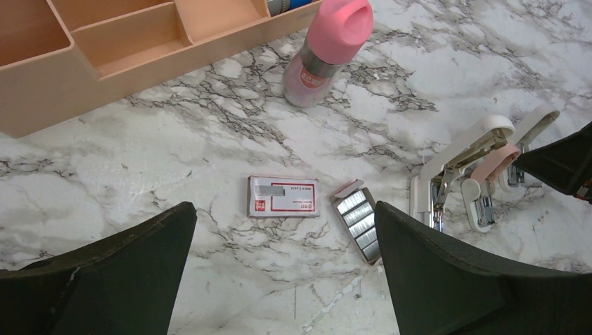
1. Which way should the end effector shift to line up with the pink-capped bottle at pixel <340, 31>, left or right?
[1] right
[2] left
[1] right
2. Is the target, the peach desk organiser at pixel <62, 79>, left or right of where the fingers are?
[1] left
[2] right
[1] left
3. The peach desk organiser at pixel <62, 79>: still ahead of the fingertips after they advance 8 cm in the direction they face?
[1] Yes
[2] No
[1] Yes
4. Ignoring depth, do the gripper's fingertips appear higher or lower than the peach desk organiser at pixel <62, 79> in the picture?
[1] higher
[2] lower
[2] lower
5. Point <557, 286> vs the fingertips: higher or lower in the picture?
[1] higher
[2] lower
[2] lower
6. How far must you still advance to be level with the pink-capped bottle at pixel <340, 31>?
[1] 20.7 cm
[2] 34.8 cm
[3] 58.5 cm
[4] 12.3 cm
[4] 12.3 cm
